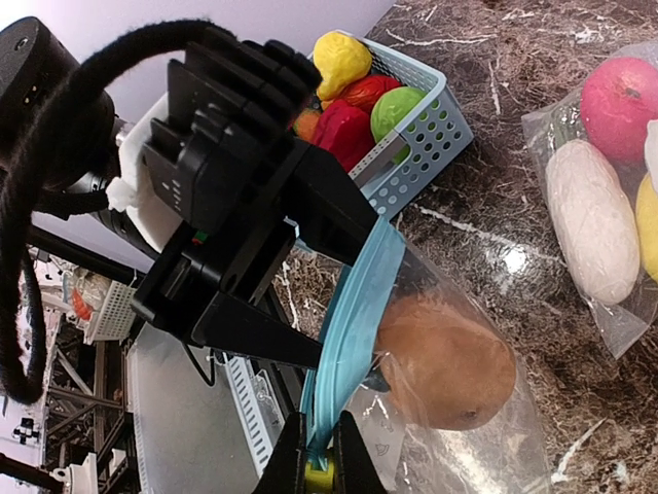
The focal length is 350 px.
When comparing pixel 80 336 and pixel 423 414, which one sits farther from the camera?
pixel 80 336

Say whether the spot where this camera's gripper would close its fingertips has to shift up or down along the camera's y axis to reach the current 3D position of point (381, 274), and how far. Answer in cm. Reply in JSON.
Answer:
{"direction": "up", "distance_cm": 4.3}

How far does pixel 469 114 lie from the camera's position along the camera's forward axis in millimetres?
326

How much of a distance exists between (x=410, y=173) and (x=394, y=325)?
0.22 metres

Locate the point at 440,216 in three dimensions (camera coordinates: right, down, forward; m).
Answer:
(0.111, -0.028, 0.309)

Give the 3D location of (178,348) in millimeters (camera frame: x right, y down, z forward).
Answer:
(-254, 181, 584)

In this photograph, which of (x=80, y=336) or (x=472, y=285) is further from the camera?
(x=80, y=336)

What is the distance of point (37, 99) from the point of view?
3.47 inches

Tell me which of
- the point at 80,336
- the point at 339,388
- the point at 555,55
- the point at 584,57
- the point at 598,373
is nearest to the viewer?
the point at 339,388

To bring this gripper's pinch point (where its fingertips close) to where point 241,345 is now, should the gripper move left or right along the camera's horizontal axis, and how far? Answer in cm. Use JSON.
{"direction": "left", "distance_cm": 2.8}

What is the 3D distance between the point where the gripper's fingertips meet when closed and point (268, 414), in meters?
0.30

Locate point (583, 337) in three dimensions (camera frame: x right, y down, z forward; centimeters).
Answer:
(17.6, 5.9, 18.4)

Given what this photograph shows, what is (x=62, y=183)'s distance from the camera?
12.6cm

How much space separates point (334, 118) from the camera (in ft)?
1.21

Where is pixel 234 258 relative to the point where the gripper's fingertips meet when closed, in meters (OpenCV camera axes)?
(-0.031, -0.048, 0.030)

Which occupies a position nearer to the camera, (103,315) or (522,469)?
(522,469)

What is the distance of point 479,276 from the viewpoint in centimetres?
26.1

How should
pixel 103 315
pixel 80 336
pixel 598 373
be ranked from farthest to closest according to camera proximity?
pixel 80 336 → pixel 103 315 → pixel 598 373

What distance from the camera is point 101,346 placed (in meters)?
3.42

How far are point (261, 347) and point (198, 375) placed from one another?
1.449 ft

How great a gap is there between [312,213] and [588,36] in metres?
0.35

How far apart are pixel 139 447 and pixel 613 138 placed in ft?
2.74

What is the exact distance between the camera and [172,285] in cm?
12.2

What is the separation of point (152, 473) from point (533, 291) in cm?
65.2

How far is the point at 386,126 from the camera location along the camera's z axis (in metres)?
0.30

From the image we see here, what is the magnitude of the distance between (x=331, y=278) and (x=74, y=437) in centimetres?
342.0

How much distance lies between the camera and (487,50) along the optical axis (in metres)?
0.34
